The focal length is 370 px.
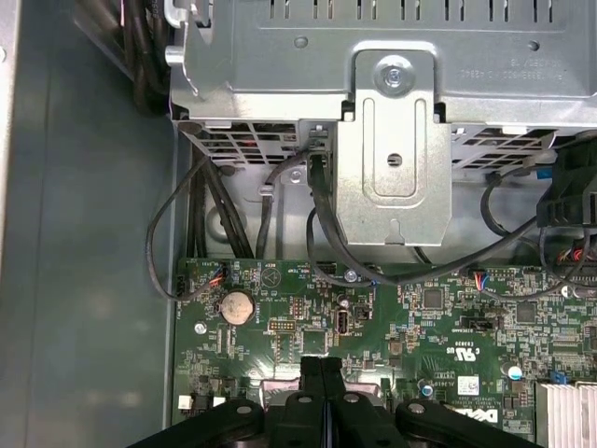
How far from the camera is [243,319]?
8.98 inches

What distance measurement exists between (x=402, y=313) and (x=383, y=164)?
115 millimetres

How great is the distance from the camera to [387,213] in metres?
0.15

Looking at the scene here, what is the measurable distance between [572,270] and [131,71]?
0.860 feet

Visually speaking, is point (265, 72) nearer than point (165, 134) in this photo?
Yes

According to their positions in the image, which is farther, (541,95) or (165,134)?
(165,134)

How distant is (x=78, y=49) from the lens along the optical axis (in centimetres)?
13.4

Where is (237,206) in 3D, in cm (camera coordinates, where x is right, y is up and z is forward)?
(-4.1, 1.5, 25.6)

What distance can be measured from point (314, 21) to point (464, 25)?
6.5cm

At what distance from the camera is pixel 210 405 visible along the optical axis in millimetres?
219

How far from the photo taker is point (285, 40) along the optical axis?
15.9cm

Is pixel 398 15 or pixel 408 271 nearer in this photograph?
pixel 398 15

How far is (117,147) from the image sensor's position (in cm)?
16.4

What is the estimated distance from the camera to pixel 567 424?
0.711ft

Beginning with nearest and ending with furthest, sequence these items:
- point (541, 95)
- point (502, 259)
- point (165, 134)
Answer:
point (541, 95) → point (165, 134) → point (502, 259)

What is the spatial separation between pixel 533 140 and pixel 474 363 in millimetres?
136

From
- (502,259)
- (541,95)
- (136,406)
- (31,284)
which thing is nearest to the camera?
(31,284)

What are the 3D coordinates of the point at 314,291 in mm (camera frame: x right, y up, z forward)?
(12, -40, 234)

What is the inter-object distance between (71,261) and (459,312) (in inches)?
8.36

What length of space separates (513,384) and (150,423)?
0.22m

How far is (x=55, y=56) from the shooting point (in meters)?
0.12

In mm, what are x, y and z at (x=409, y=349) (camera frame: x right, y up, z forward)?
(70, -76, 230)

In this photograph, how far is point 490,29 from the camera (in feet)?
0.52
